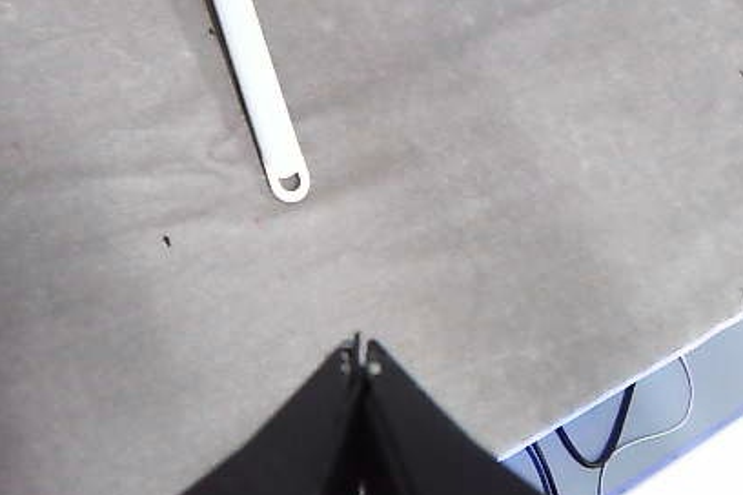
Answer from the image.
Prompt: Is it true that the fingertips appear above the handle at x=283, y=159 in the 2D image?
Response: No.

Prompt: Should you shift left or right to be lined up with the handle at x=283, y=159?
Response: Left, judging by the image.

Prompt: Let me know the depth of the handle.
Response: I'd say 39.4cm.

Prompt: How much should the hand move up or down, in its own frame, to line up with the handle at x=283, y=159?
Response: Move the gripper 4.7cm down.

